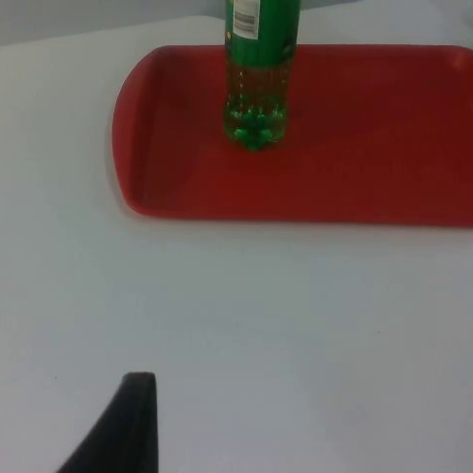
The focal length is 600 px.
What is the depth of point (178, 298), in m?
0.476
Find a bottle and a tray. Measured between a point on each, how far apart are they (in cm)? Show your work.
Bottle: at (261, 27), depth ≈ 47.7 cm
Tray: at (381, 147), depth ≈ 57.1 cm
Difference across the image ≈ 14.9 cm
Depth difference = 57.1 - 47.7 = 9.4 cm
Straight-line distance = sqrt(difference across the image^2 + depth difference^2) = sqrt(14.9^2 + 9.4^2) = 17.6 cm
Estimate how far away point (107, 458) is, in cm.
8.3
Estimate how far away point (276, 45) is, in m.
0.491
